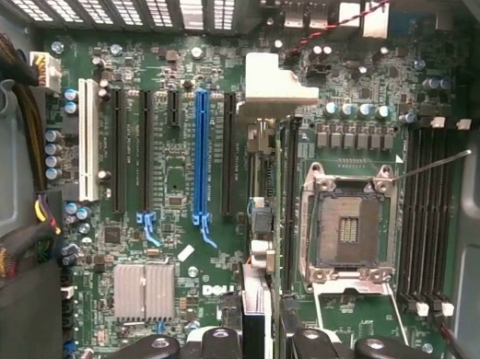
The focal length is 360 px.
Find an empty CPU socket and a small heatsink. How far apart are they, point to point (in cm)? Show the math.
Empty CPU socket: pixel (349, 224), depth ≈ 28.5 cm
Small heatsink: pixel (145, 290), depth ≈ 27.4 cm
Offset in the image plane ≈ 16.5 cm
Depth offset = 28.5 − 27.4 = 1.1 cm
Distance = √(offset in the image plane² + depth offset²) = √(16.5² + 1.1²) = 16.5 cm
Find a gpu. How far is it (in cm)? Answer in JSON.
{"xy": [256, 326], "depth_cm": 12.9}
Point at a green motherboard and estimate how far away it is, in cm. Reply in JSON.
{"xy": [175, 207], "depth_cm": 27.6}
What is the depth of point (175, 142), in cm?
27.2
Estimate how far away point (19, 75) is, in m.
0.206
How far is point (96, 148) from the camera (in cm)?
26.4
